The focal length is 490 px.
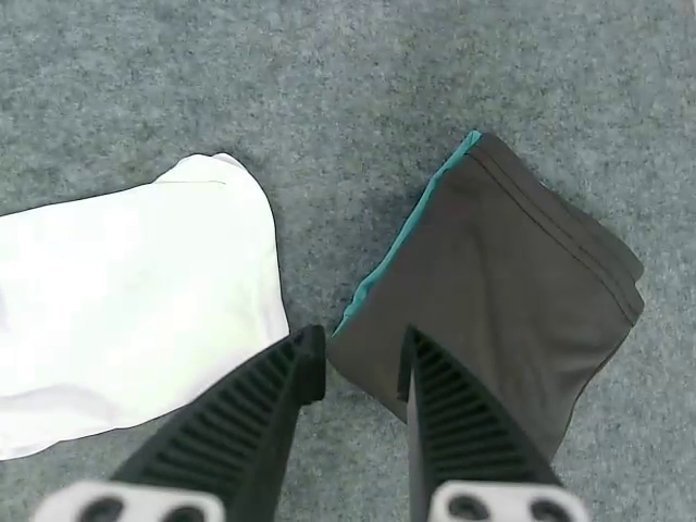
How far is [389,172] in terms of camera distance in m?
0.315

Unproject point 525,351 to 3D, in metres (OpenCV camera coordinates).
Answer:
(0.099, 0.053, 0.292)

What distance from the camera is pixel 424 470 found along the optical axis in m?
0.084

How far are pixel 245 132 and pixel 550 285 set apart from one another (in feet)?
0.678

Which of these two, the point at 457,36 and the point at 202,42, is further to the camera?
the point at 457,36

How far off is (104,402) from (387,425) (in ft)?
0.540

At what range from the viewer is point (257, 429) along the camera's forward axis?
3.65 inches

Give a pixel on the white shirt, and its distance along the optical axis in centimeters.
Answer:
(131,294), 28.0 centimeters

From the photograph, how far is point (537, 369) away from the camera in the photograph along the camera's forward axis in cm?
29.0

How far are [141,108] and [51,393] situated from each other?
6.59 inches

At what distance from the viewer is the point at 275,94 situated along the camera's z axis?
0.302 meters

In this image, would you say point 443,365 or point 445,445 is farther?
point 443,365

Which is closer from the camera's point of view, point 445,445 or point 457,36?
point 445,445

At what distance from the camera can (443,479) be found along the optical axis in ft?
0.268

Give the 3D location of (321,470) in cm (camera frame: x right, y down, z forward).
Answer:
(-2.3, 12.6, 29.8)

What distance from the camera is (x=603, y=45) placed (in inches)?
13.87

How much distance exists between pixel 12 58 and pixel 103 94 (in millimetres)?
52

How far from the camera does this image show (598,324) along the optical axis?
0.969 feet
